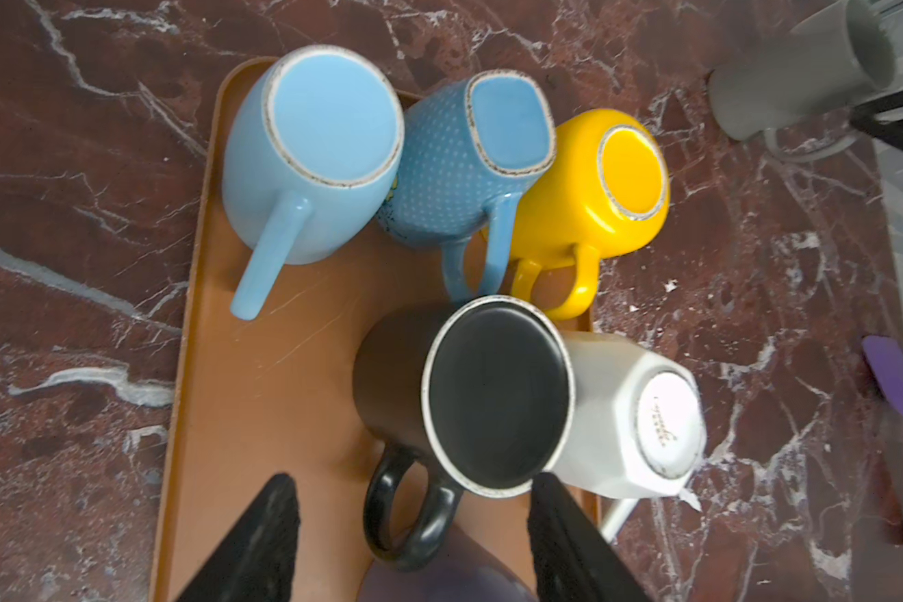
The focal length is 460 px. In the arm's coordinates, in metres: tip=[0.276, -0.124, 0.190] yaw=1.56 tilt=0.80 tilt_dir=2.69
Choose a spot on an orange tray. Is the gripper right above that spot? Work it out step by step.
Orange tray: at (263, 417)
Going straight down, the gripper lands at: (277, 412)
Offset right in the image ≈ -0.007 m
Offset up in the image ≈ -0.002 m
Image right, in the arm's axes = (cos(yaw), sin(yaw)) = (cos(1.56), sin(1.56)) = (0.011, 1.000)
Image up, in the arm's axes = (-sin(yaw), cos(yaw)) = (-1.000, 0.011)
Move = offset right × image right + offset up × image up = -0.007 × (0.011, 1.000) + (-0.002) × (-1.000, 0.011) = (0.002, -0.007) m
Goal = tip + move = (0.276, -0.124) + (0.002, -0.007) = (0.278, -0.131) m
Distance to move = √(0.002² + (-0.007)²) = 0.007 m
Lined up (within 0.02 m)? 0.007 < 0.02, so yes
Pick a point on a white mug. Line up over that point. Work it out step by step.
White mug: at (632, 451)
Going straight down, the gripper lands at: (277, 412)
Offset right in the image ≈ 0.140 m
Offset up in the image ≈ -0.011 m
Image right, in the arm's axes = (cos(yaw), sin(yaw)) = (cos(1.56), sin(1.56)) = (0.011, 1.000)
Image up, in the arm's axes = (-sin(yaw), cos(yaw)) = (-1.000, 0.011)
Move = offset right × image right + offset up × image up = 0.140 × (0.011, 1.000) + (-0.011) × (-1.000, 0.011) = (0.013, 0.140) m
Goal = tip + move = (0.276, -0.124) + (0.013, 0.140) = (0.289, 0.016) m
Distance to move = √(0.013² + 0.140²) = 0.141 m
Already lined up (within 0.02 m)? 0.141 ≥ 0.02, so no
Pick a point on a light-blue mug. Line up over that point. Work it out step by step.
Light-blue mug: at (482, 146)
Going straight down, the gripper lands at: (277, 412)
Offset right in the image ≈ 0.068 m
Offset up in the image ≈ 0.115 m
Image right, in the arm's axes = (cos(yaw), sin(yaw)) = (cos(1.56), sin(1.56)) = (0.011, 1.000)
Image up, in the arm's axes = (-sin(yaw), cos(yaw)) = (-1.000, 0.011)
Move = offset right × image right + offset up × image up = 0.068 × (0.011, 1.000) + 0.115 × (-1.000, 0.011) = (-0.114, 0.069) m
Goal = tip + move = (0.276, -0.124) + (-0.114, 0.069) = (0.162, -0.055) m
Distance to move = √((-0.114)² + 0.069²) = 0.133 m
Already lined up (within 0.02 m)? 0.133 ≥ 0.02, so no
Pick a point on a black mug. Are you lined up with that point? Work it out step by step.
Black mug: at (464, 383)
Going straight down, the gripper lands at: (277, 412)
Offset right in the image ≈ 0.063 m
Offset up in the image ≈ 0.018 m
Image right, in the arm's axes = (cos(yaw), sin(yaw)) = (cos(1.56), sin(1.56)) = (0.011, 1.000)
Image up, in the arm's axes = (-sin(yaw), cos(yaw)) = (-1.000, 0.011)
Move = offset right × image right + offset up × image up = 0.063 × (0.011, 1.000) + 0.018 × (-1.000, 0.011) = (-0.017, 0.063) m
Goal = tip + move = (0.276, -0.124) + (-0.017, 0.063) = (0.259, -0.061) m
Distance to move = √((-0.017)² + 0.063²) = 0.065 m
Lined up (within 0.02 m)? 0.065 ≥ 0.02, so no
